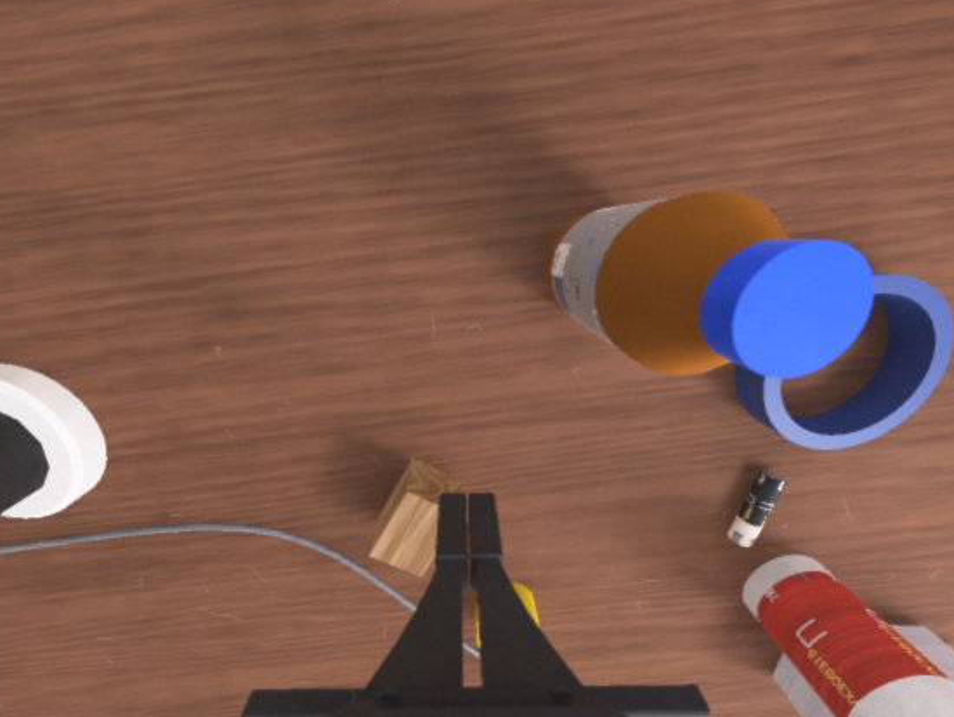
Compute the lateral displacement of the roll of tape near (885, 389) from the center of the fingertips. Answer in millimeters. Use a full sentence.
The off-center distance of the roll of tape near (885, 389) from the gripper centerline is 235 mm right.
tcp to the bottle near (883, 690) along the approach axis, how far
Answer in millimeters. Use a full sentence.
The forward distance from the fingertips along the gripper's pointing direction to the bottle near (883, 690) is 5 mm.
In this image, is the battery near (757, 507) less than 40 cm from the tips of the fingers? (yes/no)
Yes
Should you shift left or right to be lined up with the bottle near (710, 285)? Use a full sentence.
To line up with the bottle near (710, 285), the gripper must shift right.
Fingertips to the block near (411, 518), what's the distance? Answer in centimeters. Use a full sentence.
The gap between the jaw tips and the block near (411, 518) is about 7.6 cm.
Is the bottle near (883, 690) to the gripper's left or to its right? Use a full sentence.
To bring the tool in line with the bottle near (883, 690), nudge it right.
